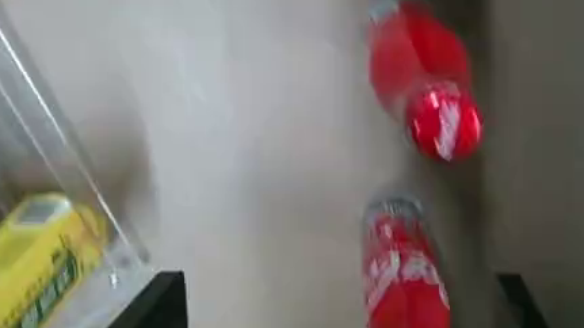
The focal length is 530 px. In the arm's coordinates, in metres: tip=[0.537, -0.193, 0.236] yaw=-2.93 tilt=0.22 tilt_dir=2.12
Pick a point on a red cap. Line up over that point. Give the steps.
Red cap: at (442, 117)
Spot straight below the gripper: (340, 76)
Error right in the picture ≈ 0.039 m
Error up in the picture ≈ 0.033 m (measured parallel to the ground, though from here the point appears below the landing spot)
Picture right, in the arm's axes = (cos(yaw), sin(yaw)) = (cos(-2.93), sin(-2.93)) = (-0.978, -0.210)
Picture up, in the arm's axes = (-sin(yaw), cos(yaw)) = (0.210, -0.978)
Move = error right × picture right + error up × picture up = 0.039 × (-0.978, -0.210) + 0.033 × (0.210, -0.978) = (-0.031, -0.040) m
Target = tip + move = (0.537, -0.193) + (-0.031, -0.040) = (0.506, -0.233) m
Length of the move = √((-0.031)² + (-0.040)²) = 0.051 m
Already lined up (within 0.02 m)? 0.051 ≥ 0.02, so no
